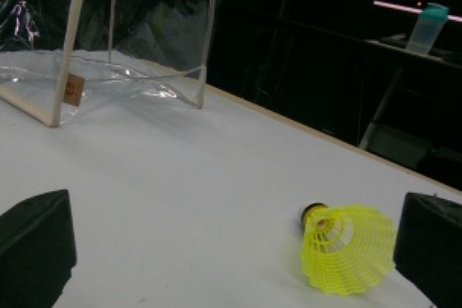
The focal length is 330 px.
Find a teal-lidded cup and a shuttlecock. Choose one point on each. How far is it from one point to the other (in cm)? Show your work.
Teal-lidded cup: pixel (429, 28), depth ≈ 111.1 cm
Shuttlecock: pixel (344, 248), depth ≈ 25.0 cm
Difference in the image plane ≈ 86.7 cm
Depth difference = 111.1 − 25.0 = 86.1 cm
Distance = √(difference in the image plane² + depth difference²) = √(86.7² + 86.1²) = 122.2 cm
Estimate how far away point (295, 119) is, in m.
2.049
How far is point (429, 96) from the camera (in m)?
1.441
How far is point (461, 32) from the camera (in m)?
1.266
